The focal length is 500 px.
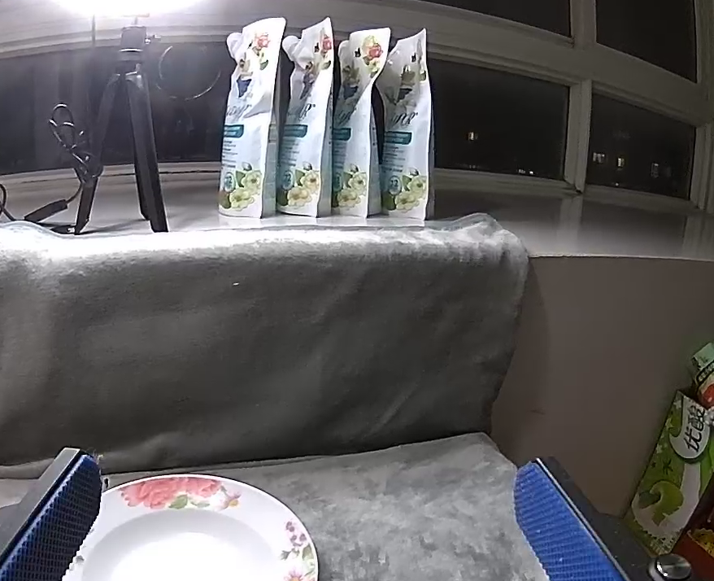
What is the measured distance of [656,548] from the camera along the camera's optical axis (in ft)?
1.945

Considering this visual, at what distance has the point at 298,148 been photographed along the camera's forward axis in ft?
1.781

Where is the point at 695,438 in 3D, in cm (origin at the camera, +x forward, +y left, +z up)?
(55.7, -47.6, -19.4)

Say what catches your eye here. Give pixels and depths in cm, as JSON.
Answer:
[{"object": "green box", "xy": [688, 452], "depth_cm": 56.8}]

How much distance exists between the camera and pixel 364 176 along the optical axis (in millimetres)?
558

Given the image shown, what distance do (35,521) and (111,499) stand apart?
28.6cm

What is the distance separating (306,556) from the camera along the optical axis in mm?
285

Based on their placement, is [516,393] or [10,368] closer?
[10,368]

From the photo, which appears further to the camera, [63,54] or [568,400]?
[63,54]

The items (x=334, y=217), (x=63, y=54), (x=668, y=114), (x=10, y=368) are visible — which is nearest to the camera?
(x=10, y=368)

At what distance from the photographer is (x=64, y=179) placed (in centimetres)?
97.3

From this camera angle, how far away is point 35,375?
0.332 meters

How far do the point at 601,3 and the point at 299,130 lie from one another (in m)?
1.274

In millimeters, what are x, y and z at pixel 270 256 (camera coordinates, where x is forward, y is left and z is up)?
(381, 66, 26)

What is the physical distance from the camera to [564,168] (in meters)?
1.361

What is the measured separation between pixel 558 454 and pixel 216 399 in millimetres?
423

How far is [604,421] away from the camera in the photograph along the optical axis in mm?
576

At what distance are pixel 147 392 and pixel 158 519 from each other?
107mm
